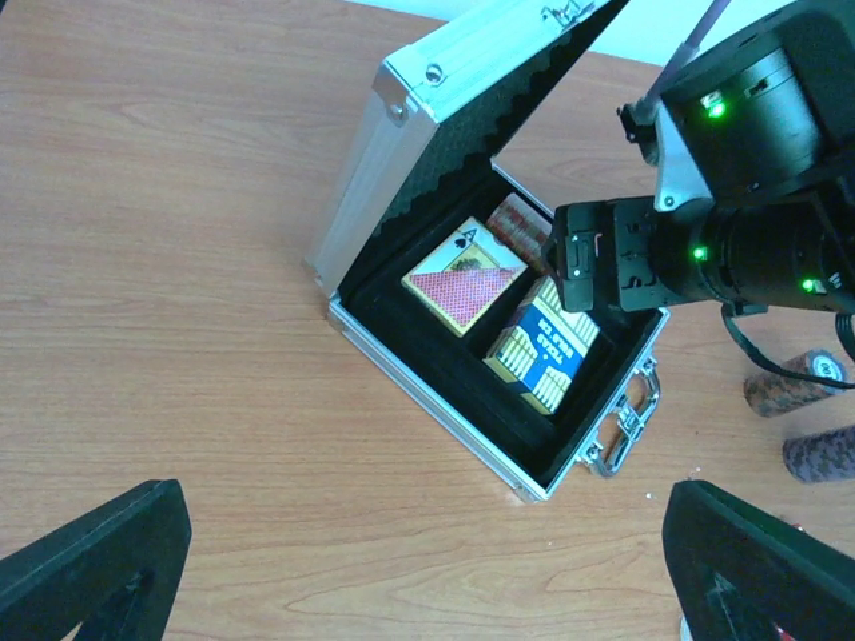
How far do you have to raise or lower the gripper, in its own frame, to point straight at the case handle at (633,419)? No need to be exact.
Down: 17 cm
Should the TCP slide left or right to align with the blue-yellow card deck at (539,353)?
Right
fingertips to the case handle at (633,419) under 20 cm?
No
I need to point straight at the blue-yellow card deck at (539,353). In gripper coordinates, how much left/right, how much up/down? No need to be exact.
Right: 9 cm, down: 11 cm
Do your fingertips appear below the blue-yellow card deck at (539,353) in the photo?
Yes
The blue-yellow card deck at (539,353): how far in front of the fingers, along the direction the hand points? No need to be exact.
28 cm
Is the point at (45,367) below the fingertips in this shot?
No
